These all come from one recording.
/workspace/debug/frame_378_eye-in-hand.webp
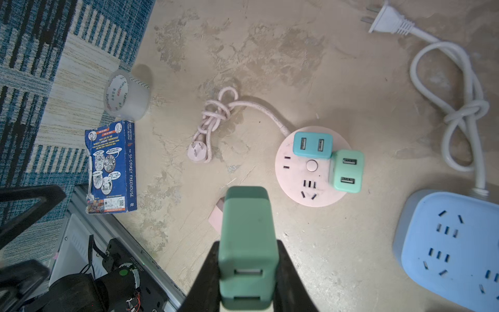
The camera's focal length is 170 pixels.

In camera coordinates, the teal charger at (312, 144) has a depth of 0.190 m.
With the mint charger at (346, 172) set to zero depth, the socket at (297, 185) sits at 0.062 m.
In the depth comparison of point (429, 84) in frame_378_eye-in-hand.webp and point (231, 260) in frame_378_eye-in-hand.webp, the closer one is point (231, 260) in frame_378_eye-in-hand.webp.
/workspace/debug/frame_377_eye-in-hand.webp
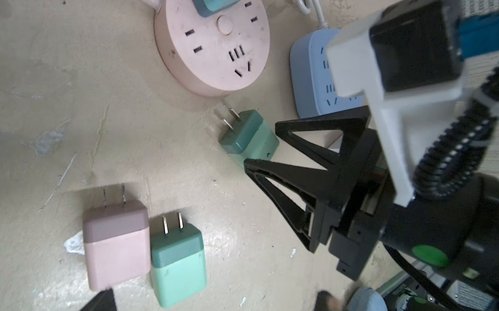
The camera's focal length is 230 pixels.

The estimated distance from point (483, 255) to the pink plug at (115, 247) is 0.202 m.
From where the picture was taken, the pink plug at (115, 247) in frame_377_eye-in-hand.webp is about 0.142 m away.
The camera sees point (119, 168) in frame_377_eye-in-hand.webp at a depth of 0.164 m.
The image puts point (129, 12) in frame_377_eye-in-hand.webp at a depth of 0.164 m.
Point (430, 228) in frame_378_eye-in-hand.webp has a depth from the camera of 0.182 m.
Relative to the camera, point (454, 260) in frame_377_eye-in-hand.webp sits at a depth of 0.141 m.
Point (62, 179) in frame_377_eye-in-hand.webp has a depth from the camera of 0.142 m.
